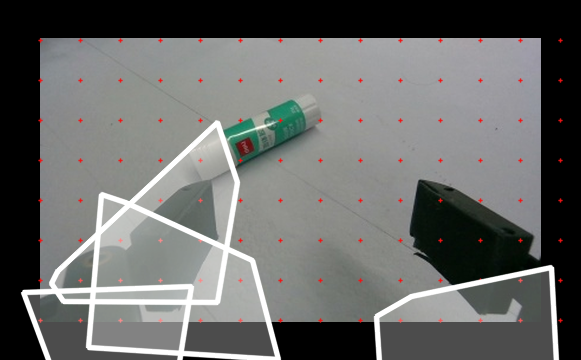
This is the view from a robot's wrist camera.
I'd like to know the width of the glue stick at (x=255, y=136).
Approx. 0.024 m
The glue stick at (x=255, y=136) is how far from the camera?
Approx. 0.172 m
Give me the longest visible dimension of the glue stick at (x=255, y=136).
Approx. 0.094 m
